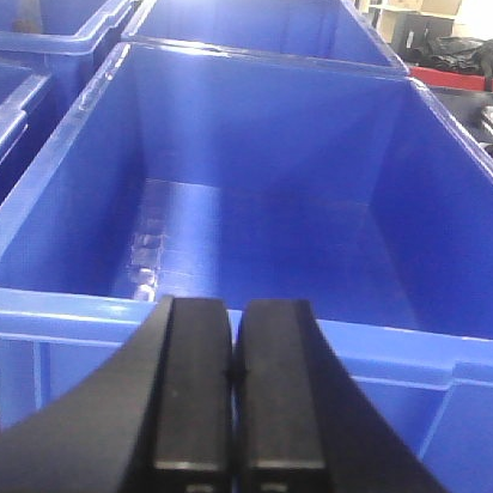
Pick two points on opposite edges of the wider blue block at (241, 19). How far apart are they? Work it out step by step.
Actual span ≈ 34.7 cm
Opposite edges: (140, 7), (380, 37)
Span in the image = √((380 − 140)² + (37 − 7)²) = 242 px
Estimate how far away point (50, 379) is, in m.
0.297
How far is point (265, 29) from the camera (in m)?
1.069
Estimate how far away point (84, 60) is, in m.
0.592
